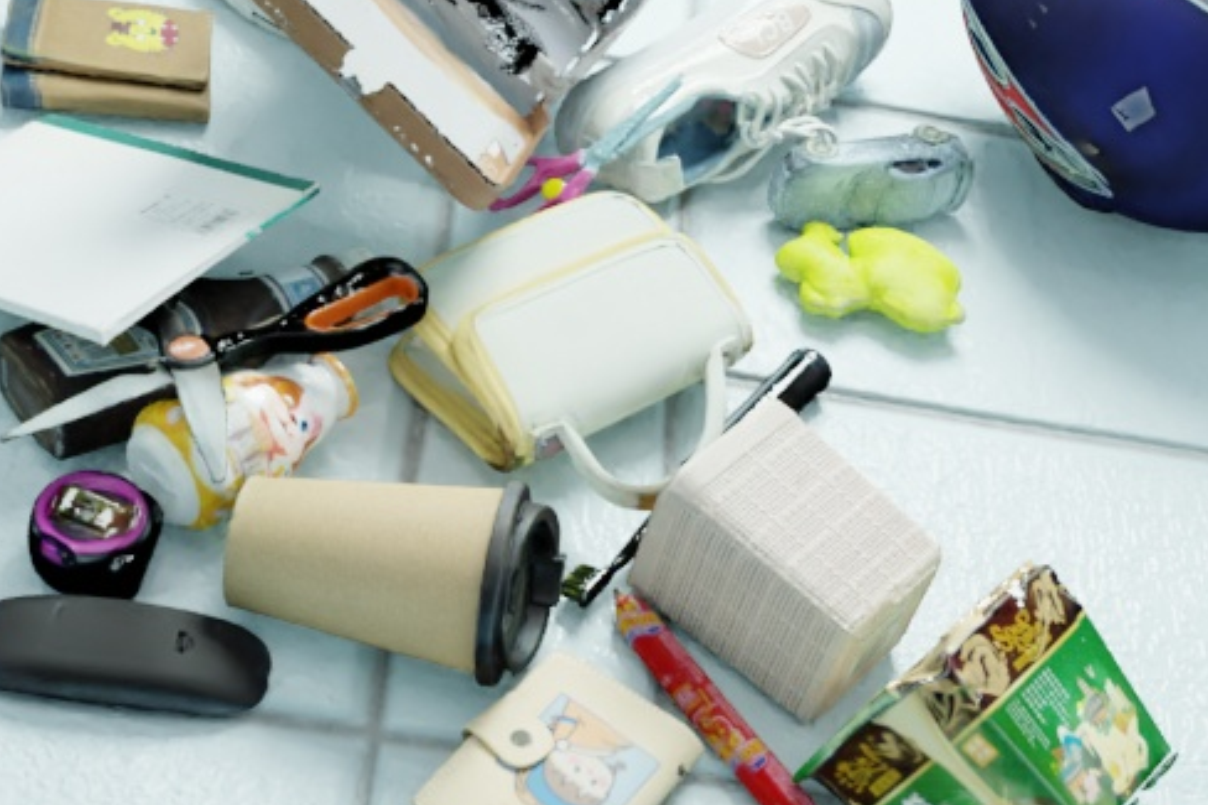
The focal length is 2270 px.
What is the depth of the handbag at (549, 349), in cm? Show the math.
Opposite edges: (434, 259), (673, 474)
Real size parallel to the image plane ≈ 16.1 cm
Size in the image = √((673 − 434)² + (474 − 259)²) = 321 px
Depth = focal length × real size ÷ size in the image = 2270 × 16.1 ÷ 321 = 113.9 cm
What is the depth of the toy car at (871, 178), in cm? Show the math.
Opposite edges: (768, 185), (976, 172)
Real size parallel to the image plane ≈ 11.8 cm
Size in the image = √((976 − 768)² + (185 − 172)²) = 208 px
Depth = focal length × real size ÷ size in the image = 2270 × 11.8 ÷ 208 = 128.8 cm
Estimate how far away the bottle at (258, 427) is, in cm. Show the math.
Opposite edges: (144, 492), (340, 358)
Real size parallel to the image plane ≈ 11.1 cm
Size in the image = √((340 − 144)² + (492 − 358)²) = 237 px
Depth = focal length × real size ÷ size in the image = 2270 × 11.1 ÷ 237 = 106.3 cm
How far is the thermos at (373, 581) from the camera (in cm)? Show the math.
Opposite edges: (224, 574), (561, 581)
Real size parallel to the image plane ≈ 15.1 cm
Size in the image = √((561 − 224)² + (581 − 574)²) = 337 px
Depth = focal length × real size ÷ size in the image = 2270 × 15.1 ÷ 337 = 101.7 cm
